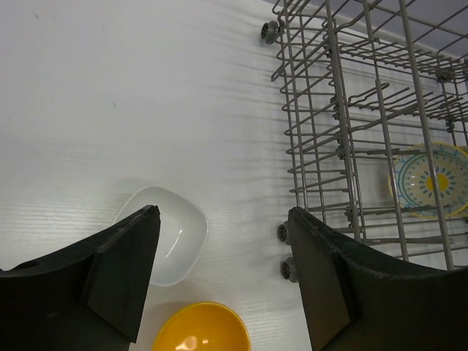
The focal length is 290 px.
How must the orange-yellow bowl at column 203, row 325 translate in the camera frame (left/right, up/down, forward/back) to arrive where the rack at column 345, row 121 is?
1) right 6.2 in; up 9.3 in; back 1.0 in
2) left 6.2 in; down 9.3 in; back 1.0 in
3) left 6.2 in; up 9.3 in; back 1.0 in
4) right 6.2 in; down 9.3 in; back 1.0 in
1
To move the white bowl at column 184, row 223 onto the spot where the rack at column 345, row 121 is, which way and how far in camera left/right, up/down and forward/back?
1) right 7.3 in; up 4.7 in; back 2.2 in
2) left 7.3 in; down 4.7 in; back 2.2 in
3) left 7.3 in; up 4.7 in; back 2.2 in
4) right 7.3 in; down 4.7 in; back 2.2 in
1
